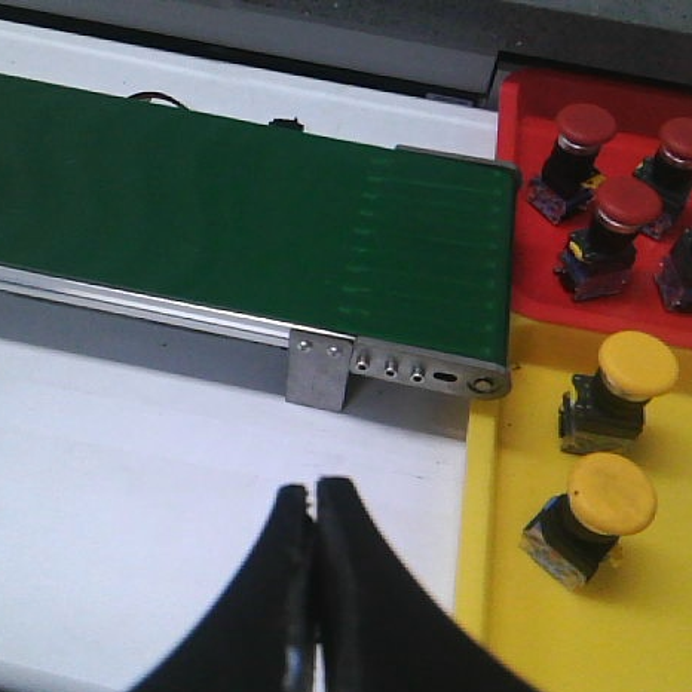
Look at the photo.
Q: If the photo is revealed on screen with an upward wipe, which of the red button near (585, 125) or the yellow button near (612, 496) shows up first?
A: The yellow button.
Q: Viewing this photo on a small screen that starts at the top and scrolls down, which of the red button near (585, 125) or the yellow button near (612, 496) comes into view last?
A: The yellow button.
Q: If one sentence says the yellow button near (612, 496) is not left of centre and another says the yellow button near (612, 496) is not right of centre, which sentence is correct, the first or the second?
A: The first.
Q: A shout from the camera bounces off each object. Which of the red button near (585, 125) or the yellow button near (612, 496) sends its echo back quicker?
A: The yellow button.
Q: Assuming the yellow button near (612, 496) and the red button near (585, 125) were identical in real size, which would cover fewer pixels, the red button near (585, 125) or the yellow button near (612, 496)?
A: The red button.
